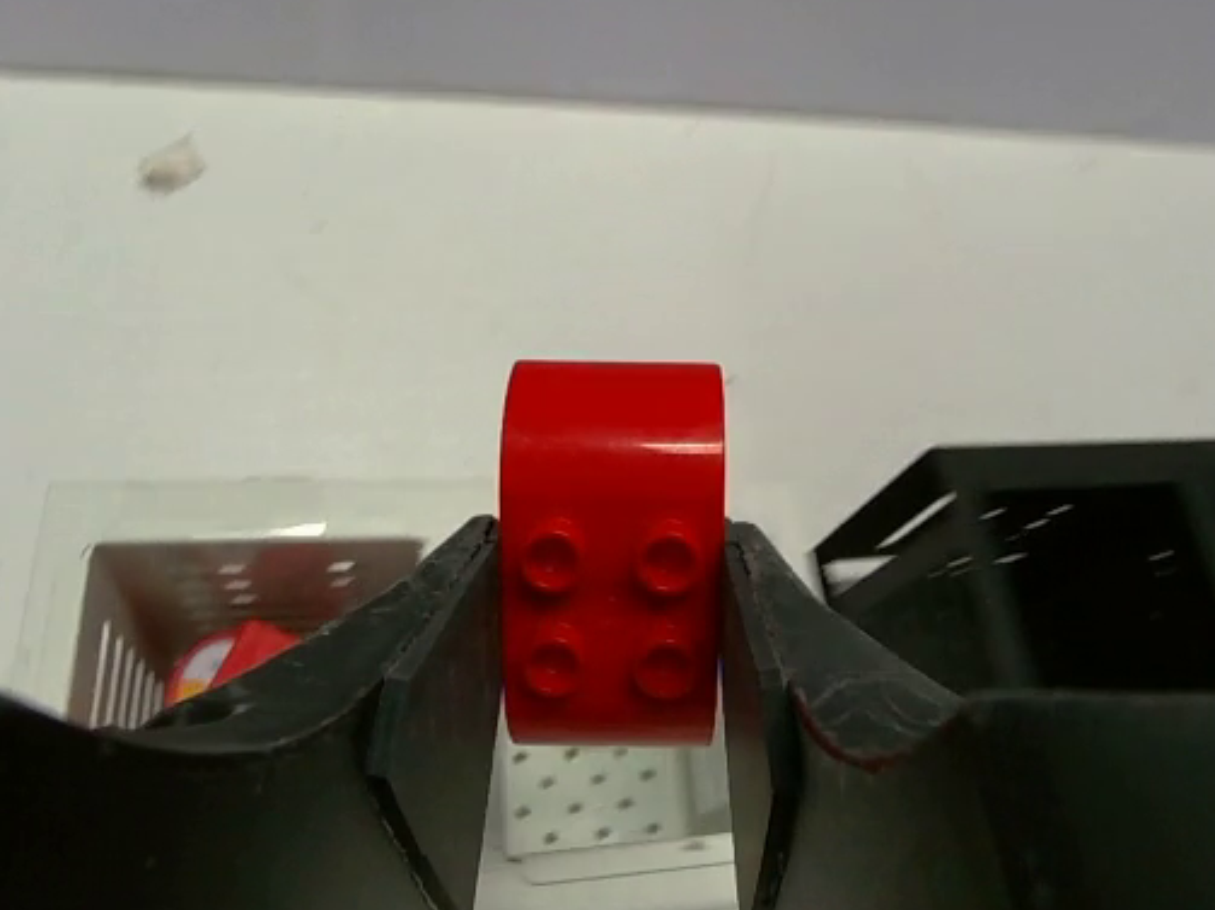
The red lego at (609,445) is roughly 3.0cm across.
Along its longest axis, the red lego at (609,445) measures 5.5cm.
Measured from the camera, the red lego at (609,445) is 13.1cm away.
